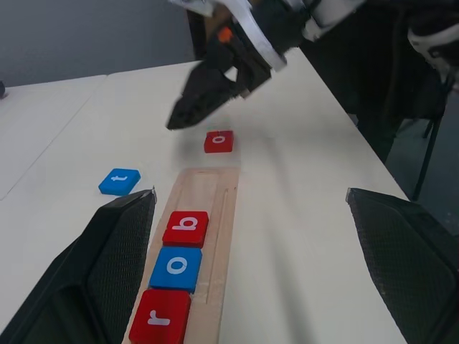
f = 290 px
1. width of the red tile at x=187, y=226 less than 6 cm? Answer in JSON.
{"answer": true}
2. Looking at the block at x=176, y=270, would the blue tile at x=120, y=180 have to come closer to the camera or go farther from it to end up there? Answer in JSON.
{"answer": "closer"}
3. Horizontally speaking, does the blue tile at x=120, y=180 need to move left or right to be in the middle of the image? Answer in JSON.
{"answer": "right"}
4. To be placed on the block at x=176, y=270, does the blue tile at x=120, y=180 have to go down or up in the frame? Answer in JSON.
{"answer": "down"}
